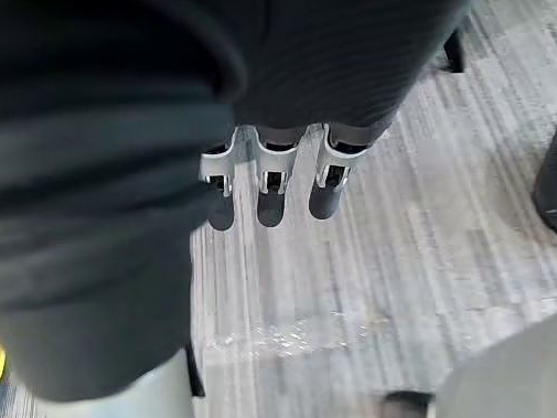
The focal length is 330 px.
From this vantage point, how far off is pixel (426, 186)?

64.6 cm

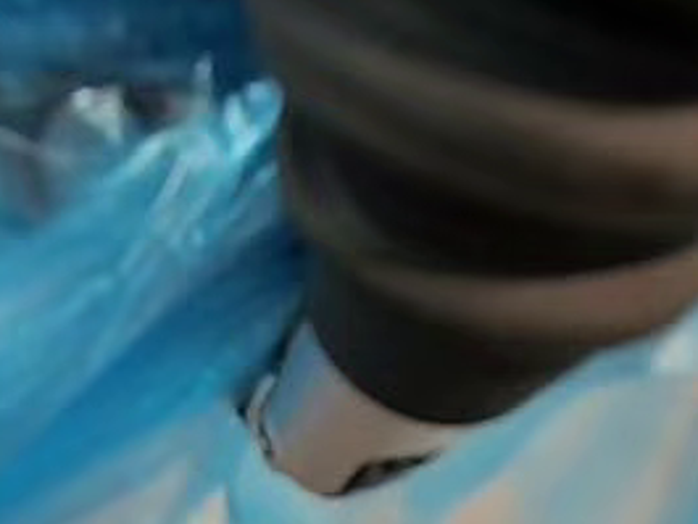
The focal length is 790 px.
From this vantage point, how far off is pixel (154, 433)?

11.1 cm

